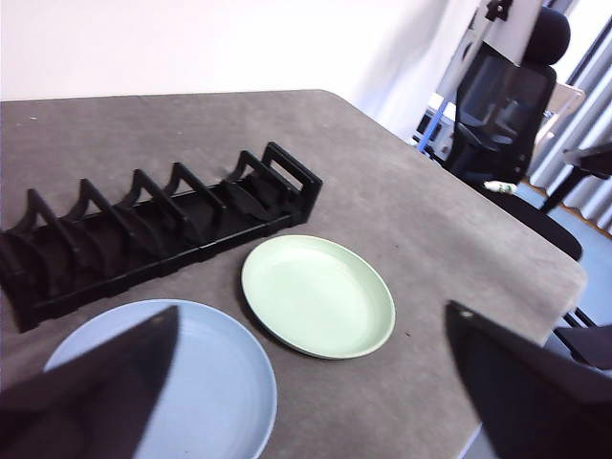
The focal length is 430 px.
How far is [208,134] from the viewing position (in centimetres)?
80.0

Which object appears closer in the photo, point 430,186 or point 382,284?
point 382,284

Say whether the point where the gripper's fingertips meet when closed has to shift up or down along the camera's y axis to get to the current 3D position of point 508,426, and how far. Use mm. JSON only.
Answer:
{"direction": "down", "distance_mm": 18}

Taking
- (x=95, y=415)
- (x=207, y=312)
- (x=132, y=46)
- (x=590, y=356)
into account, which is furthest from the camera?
(x=590, y=356)

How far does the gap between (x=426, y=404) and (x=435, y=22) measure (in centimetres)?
126.7

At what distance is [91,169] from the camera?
2.018 ft

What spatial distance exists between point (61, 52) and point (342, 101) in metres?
0.673

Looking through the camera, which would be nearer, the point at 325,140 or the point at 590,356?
the point at 325,140

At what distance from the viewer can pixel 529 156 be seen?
6.364 feet

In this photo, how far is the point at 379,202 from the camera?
81.2cm

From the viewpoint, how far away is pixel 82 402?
0.278ft

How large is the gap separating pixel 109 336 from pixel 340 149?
63.3 cm

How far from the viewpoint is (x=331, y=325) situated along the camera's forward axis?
1.754ft

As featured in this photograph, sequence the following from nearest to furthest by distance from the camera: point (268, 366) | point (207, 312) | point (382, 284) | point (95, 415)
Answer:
point (95, 415), point (268, 366), point (207, 312), point (382, 284)

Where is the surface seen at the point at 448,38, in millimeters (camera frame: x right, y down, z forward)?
(465, -662, 1506)

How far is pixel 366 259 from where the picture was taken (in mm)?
664

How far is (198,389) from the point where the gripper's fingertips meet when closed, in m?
0.328

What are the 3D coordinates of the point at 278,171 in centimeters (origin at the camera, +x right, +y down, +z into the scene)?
(-5.8, -9.9, 73.2)

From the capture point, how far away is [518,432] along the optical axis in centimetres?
9.6

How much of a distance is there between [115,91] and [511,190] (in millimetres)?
1696

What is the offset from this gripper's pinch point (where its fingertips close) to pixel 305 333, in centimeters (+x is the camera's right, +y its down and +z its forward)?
(-0.9, 9.5, 37.9)

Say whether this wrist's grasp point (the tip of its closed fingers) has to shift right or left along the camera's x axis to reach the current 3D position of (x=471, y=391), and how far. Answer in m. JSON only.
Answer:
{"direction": "right", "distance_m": 0.042}

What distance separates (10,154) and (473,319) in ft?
2.165

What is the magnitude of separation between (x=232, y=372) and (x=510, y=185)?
71.72 inches

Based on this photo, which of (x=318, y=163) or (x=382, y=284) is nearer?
(x=382, y=284)

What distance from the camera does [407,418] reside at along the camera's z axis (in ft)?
1.541

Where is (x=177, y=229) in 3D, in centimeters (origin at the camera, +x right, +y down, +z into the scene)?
(-15.4, -0.1, 49.3)
